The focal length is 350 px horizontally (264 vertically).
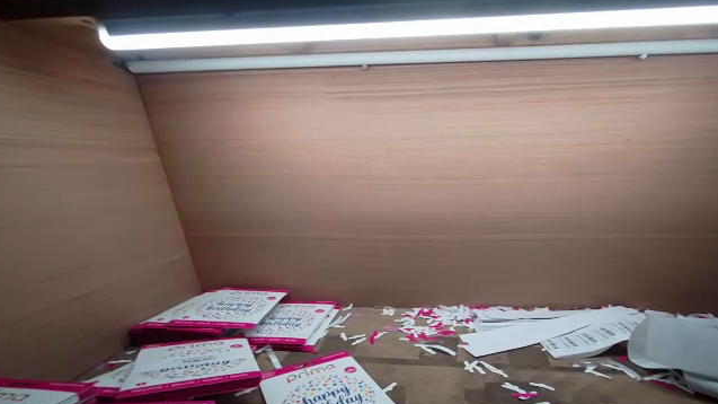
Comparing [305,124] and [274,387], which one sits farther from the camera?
[305,124]

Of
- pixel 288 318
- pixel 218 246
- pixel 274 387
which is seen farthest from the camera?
pixel 218 246

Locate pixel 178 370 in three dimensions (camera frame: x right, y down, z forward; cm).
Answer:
(-22.2, 26.9, 40.7)

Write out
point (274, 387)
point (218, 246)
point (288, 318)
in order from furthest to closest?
point (218, 246), point (288, 318), point (274, 387)

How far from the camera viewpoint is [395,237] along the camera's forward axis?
687mm

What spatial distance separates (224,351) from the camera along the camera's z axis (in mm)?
482

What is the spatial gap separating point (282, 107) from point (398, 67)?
0.205 meters

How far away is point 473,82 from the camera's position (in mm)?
606

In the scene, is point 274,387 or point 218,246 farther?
point 218,246

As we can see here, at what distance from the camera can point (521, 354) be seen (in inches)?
18.66

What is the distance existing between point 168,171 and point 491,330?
704mm

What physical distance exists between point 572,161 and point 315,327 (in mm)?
585

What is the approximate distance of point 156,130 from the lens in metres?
0.726

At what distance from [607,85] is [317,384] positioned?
0.712 meters

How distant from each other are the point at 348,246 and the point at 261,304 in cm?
22.0

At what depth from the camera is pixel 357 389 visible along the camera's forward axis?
1.348 ft

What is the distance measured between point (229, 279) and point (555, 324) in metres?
0.672

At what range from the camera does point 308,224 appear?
718 mm

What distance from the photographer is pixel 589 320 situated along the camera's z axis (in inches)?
21.50

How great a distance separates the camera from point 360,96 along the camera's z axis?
64.7 cm

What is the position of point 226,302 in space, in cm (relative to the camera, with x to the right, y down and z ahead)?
(-24.9, 25.0, 65.9)

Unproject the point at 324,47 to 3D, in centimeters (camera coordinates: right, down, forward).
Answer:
(-4.3, -28.2, 61.3)
